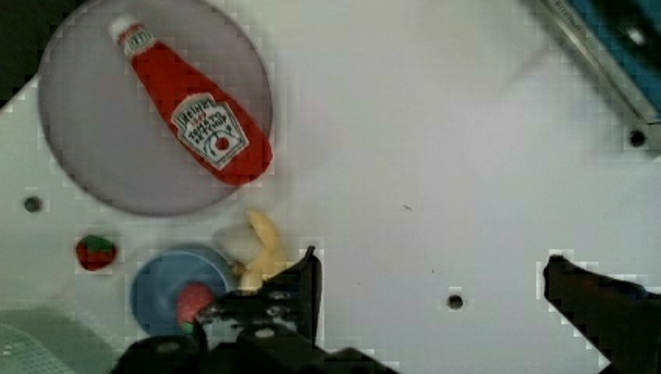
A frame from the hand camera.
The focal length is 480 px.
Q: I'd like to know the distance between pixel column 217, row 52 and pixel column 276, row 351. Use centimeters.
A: roughly 40.0 centimeters
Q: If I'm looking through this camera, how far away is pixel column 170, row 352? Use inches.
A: roughly 3.7 inches
